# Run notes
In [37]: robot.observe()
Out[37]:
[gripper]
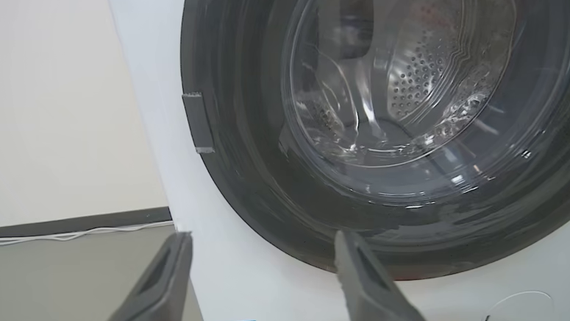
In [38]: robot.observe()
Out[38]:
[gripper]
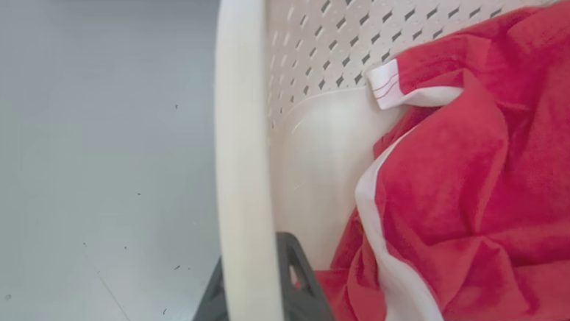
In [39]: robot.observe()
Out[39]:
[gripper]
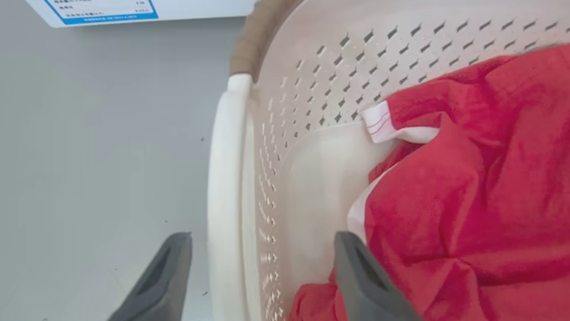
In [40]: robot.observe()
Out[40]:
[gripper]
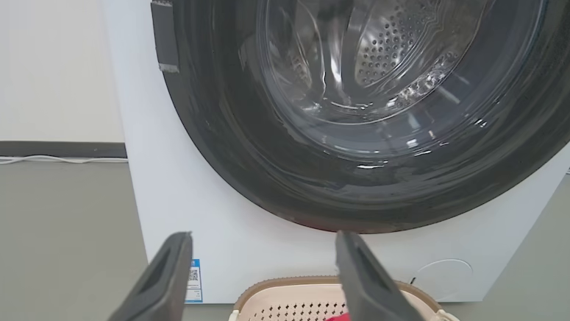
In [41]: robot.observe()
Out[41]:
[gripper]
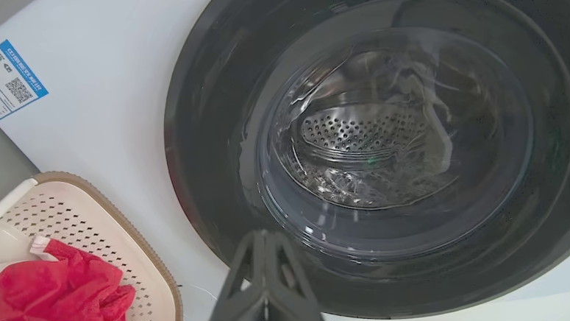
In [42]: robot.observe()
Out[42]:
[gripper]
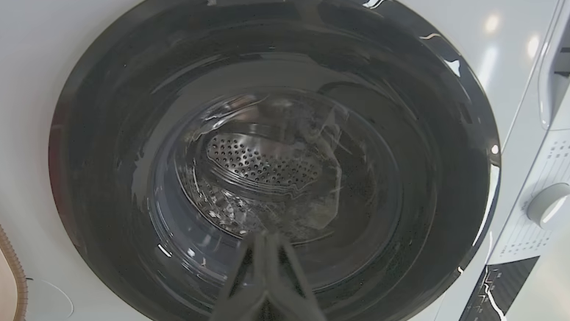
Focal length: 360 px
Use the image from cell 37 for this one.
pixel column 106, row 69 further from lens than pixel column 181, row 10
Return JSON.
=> {"estimate": true}
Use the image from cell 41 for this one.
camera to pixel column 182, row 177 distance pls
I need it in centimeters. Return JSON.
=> {"estimate_cm": 43.5}
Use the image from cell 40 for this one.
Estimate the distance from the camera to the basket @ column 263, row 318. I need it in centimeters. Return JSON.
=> {"estimate_cm": 53.1}
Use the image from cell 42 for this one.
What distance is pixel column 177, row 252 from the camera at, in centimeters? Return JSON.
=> {"estimate_cm": 47.5}
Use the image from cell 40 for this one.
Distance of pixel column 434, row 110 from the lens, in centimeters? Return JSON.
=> {"estimate_cm": 48.6}
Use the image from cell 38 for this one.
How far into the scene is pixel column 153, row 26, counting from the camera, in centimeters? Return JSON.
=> {"estimate_cm": 25.0}
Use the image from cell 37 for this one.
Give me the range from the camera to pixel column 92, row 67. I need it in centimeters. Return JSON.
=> {"estimate_cm": 98.2}
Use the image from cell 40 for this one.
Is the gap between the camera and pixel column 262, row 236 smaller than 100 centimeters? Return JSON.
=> {"estimate": true}
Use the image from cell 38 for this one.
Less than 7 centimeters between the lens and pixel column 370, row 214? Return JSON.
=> {"estimate": false}
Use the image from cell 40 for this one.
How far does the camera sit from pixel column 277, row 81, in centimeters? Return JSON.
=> {"estimate_cm": 44.2}
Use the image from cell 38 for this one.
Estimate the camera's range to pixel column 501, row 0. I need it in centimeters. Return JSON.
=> {"estimate_cm": 20.3}
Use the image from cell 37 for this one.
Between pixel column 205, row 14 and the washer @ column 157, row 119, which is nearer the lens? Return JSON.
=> {"estimate": "pixel column 205, row 14"}
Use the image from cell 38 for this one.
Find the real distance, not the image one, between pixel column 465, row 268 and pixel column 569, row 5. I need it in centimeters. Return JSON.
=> {"estimate_cm": 14.4}
